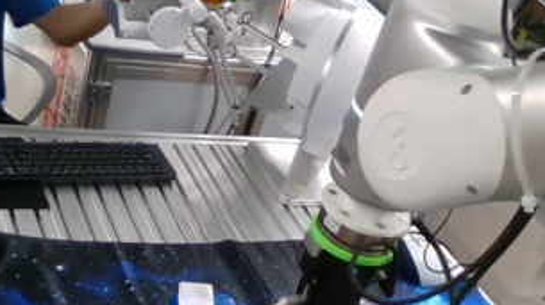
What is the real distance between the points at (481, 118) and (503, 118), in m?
0.015
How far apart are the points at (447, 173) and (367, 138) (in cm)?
7.0
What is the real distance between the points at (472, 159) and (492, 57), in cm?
12.2
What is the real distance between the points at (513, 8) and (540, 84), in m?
0.192
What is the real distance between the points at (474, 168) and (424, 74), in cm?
7.6
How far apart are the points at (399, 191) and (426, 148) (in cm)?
3.9
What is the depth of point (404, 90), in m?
0.542
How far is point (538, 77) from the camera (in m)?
0.479
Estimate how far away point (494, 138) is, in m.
0.495
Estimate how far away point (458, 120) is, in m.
0.512
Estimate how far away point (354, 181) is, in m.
0.737
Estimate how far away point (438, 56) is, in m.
0.626
